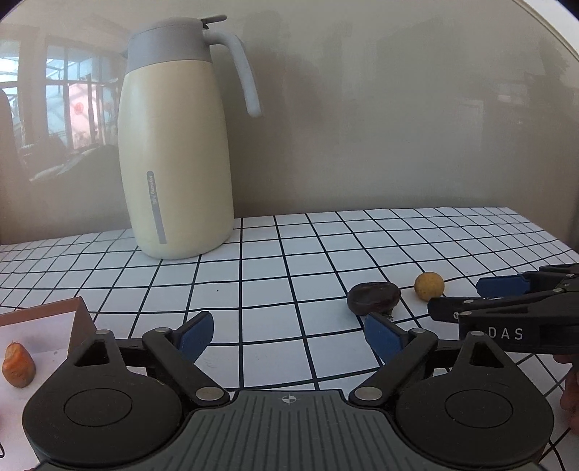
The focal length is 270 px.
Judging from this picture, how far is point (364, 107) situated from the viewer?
14.43 inches

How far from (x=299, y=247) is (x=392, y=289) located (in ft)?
0.45

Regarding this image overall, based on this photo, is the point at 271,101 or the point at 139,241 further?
the point at 271,101

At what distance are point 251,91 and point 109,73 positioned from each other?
26.6 centimetres

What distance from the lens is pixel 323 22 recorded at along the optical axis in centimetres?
29.4

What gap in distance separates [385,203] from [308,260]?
23.3cm

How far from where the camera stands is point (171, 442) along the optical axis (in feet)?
0.14

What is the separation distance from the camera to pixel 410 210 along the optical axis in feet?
1.38

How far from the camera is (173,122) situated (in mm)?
225

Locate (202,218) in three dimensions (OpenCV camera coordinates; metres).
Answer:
(-0.093, -0.034, 0.281)

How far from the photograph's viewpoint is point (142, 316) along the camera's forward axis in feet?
0.68

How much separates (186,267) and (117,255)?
11.5cm

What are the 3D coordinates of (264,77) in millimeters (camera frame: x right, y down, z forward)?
(-36, -247, 330)

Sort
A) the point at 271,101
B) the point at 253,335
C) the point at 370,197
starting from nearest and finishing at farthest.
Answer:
1. the point at 253,335
2. the point at 271,101
3. the point at 370,197

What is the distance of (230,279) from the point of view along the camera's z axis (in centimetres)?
26.0

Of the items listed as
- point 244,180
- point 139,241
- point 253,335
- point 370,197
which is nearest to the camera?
point 253,335

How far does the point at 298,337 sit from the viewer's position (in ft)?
0.64

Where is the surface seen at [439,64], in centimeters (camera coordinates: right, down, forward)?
(26.1, -32.3, 33.3)

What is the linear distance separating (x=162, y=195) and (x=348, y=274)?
20.3 cm

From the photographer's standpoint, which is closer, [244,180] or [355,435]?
[355,435]

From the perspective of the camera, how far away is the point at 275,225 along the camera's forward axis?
36.7 centimetres

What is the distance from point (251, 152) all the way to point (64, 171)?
1.107 feet

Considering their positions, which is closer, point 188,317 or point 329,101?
point 188,317
